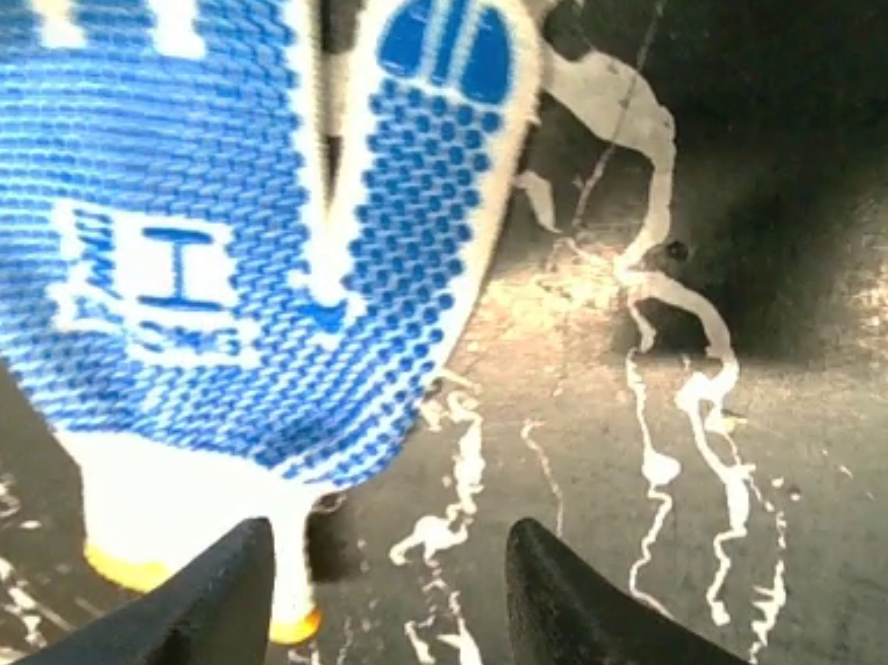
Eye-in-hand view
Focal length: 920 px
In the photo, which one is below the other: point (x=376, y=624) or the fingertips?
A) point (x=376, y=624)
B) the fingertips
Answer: A
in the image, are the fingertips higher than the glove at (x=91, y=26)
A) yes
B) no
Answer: B
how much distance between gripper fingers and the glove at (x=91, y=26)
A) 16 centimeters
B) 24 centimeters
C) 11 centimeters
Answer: C
